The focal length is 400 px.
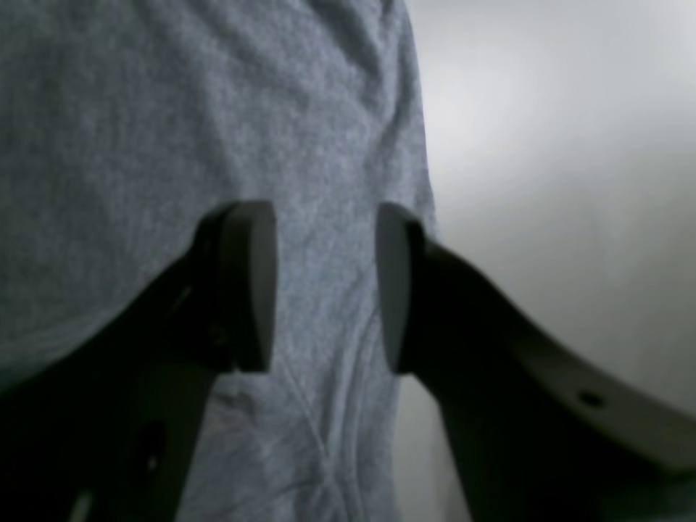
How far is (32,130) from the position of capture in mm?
145

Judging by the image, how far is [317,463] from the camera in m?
0.201

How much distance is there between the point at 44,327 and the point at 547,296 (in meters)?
0.305

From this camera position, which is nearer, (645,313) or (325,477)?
(325,477)

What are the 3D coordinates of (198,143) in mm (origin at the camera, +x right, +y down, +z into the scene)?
(-69, -54, 178)

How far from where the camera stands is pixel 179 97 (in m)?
0.175

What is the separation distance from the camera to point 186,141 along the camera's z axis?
0.176m

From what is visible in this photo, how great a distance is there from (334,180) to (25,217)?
138 millimetres

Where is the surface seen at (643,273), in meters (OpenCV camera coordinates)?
(0.266, 0.012, 0.373)

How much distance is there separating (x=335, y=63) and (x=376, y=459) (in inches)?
8.57

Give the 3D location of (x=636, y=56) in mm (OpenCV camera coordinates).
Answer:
(279, -198, 398)

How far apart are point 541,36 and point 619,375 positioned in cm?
28.2

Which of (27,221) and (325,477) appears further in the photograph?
(325,477)

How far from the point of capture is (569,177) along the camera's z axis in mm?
326

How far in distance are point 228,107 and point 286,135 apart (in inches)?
1.22

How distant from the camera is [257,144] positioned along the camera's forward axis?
19.3 cm

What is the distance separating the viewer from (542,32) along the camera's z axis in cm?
32.2

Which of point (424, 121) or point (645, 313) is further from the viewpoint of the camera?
point (645, 313)

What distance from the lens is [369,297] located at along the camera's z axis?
8.71 inches

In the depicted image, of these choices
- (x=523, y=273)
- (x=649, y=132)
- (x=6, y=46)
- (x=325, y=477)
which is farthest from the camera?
(x=649, y=132)

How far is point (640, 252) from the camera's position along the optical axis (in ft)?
1.227

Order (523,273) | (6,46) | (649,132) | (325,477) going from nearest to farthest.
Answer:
(6,46) → (325,477) → (523,273) → (649,132)

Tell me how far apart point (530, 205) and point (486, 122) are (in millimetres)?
69
